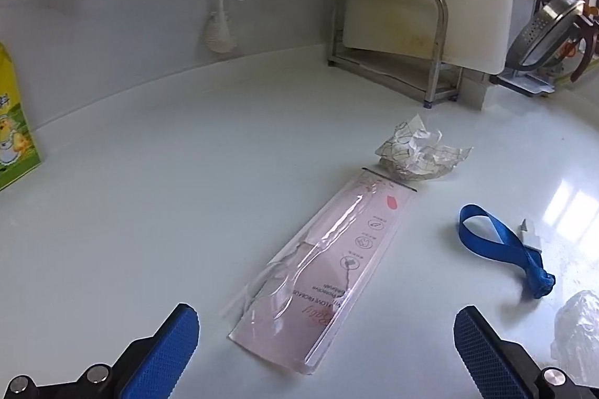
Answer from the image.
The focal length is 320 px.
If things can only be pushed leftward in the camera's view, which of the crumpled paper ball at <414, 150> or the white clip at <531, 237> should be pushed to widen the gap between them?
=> the crumpled paper ball
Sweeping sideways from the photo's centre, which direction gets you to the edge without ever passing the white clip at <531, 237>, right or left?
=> left
